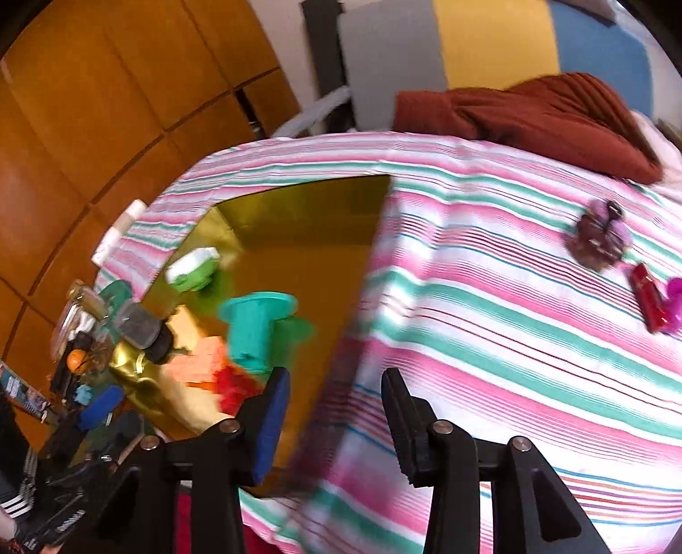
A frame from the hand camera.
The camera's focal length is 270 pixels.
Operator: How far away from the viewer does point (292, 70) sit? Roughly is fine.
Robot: 44 inches
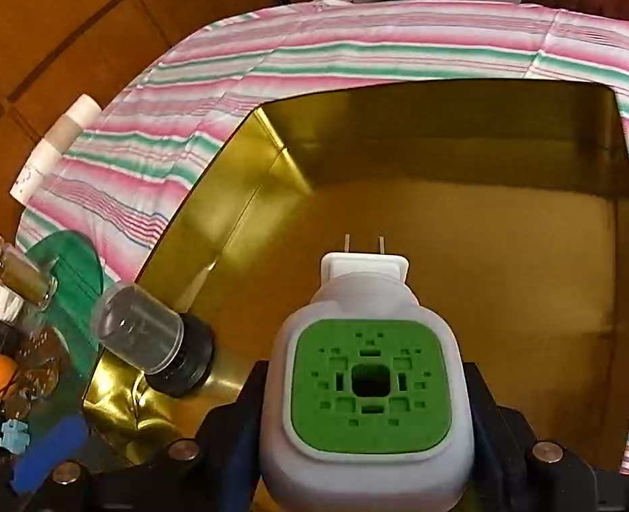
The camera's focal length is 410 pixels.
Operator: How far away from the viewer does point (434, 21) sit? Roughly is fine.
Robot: 15 inches
